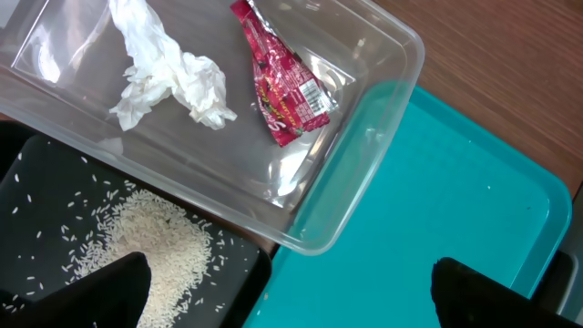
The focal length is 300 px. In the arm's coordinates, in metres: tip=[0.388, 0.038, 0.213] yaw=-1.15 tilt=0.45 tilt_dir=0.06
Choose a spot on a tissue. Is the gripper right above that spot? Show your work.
Tissue: at (173, 77)
Going straight down, the gripper lands at: (255, 188)
Error right in the image ~ -0.071 m
Error up in the image ~ 0.100 m
Image right, in the arm's axes = (cos(yaw), sin(yaw)) = (cos(-1.15), sin(-1.15)) = (0.408, -0.913)
Image up, in the arm's axes = (-sin(yaw), cos(yaw)) = (0.913, 0.408)
Move = error right * image right + error up * image up = -0.071 * (0.408, -0.913) + 0.100 * (0.913, 0.408) = (0.062, 0.106) m
Target = tip + move = (0.388, 0.038) + (0.062, 0.106) = (0.450, 0.144) m
Length of the move = sqrt(0.062**2 + 0.106**2) = 0.123 m
Lined up (within 0.02 m)? 0.123 >= 0.02, so no
